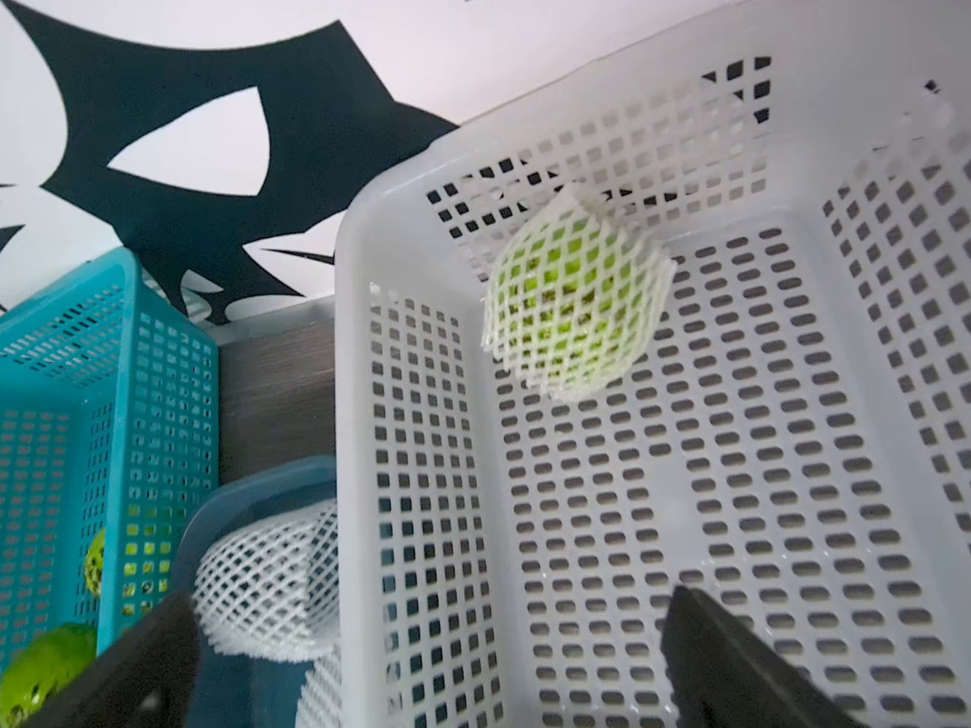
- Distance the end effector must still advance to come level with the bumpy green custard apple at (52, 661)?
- Roughly 14.5 cm.
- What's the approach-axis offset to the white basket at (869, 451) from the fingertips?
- Estimated 11.4 cm.
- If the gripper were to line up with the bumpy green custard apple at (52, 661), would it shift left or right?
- Should be left.
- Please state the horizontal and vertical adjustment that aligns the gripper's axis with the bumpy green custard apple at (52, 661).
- Shift 27.4 cm left and 25.7 cm down.
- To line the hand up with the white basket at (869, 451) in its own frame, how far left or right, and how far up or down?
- Go 19.1 cm right and 5.5 cm down.
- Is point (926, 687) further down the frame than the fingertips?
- Yes.
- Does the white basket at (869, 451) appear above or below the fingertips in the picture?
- In the picture, the white basket at (869, 451) is above the fingertips.
